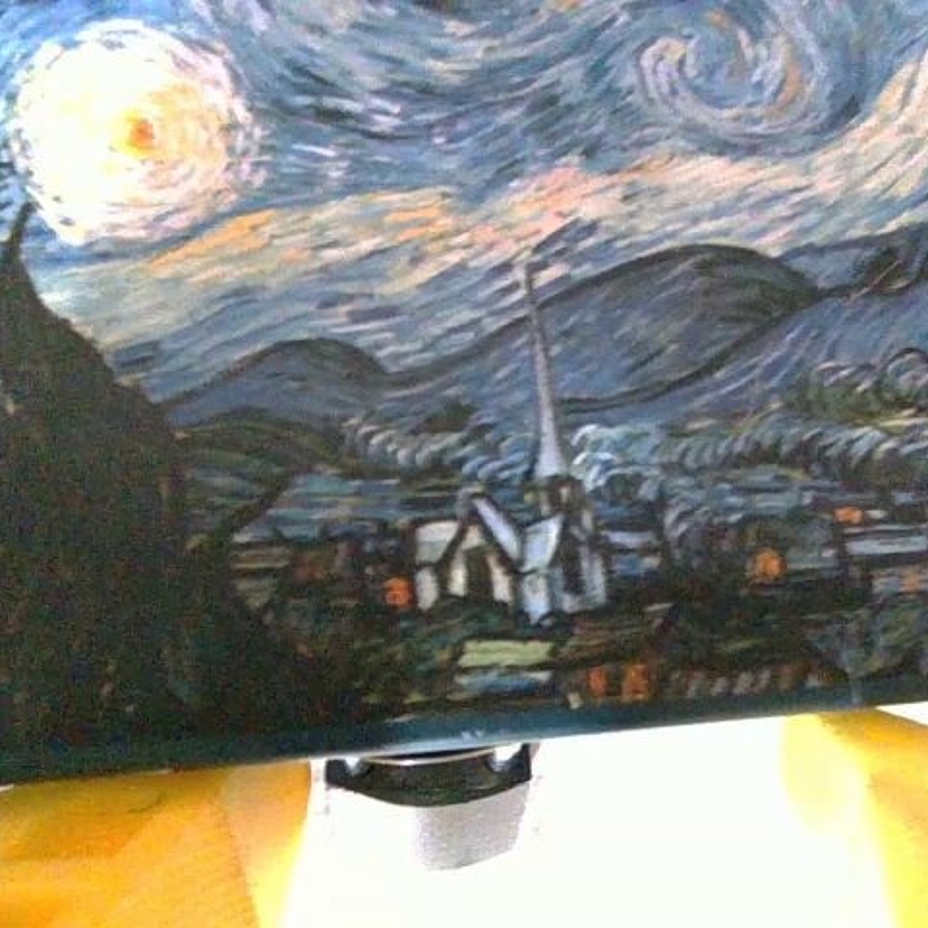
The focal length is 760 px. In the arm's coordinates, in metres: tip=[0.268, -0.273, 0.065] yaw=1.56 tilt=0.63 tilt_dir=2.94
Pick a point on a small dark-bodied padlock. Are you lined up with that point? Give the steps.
Small dark-bodied padlock: at (428, 783)
Spot straight below the gripper: (545, 740)
Error right in the picture ≈ -0.015 m
Error up in the picture ≈ -0.004 m
Picture right, in the arm's axes = (cos(yaw), sin(yaw)) = (cos(1.56), sin(1.56)) = (0.011, 1.000)
Picture up, in the arm's axes = (-sin(yaw), cos(yaw)) = (-1.000, 0.011)
Move = error right × picture right + error up × picture up = -0.015 × (0.011, 1.000) + (-0.004) × (-1.000, 0.011) = (0.004, -0.015) m
New position = tip + move = (0.268, -0.273) + (0.004, -0.015) = (0.272, -0.288) m
Distance to move = √(0.004² + (-0.015)²) = 0.016 m
Lined up (within 0.02 m)? 0.016 < 0.02, so yes
